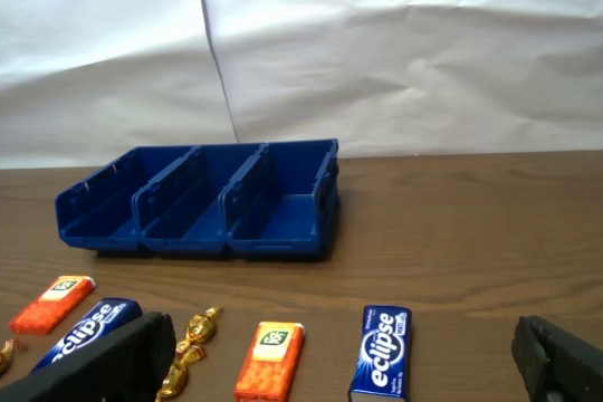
Give the distance from the end effector fingertips to the small gold-wrapped candy at x=174, y=383. Use centimetres. -> 4.6 cm.
From the wrist camera's point of view, how high or low is the blue pack at x=380, y=381 relative to the gripper's aim, in centimetres? -> 14.4 cm down.
you're the gripper. is the blue tray at x=241, y=199 less than 70 cm from your fingertips? -> Yes.
side-to-side offset of the blue pack at x=380, y=381 from fingertips
Use centimetres. -> 2.0 cm right.
How far should I advance the hand so its fingertips are level with the blue pack at x=380, y=381, in centimetres? -> 8.5 cm.
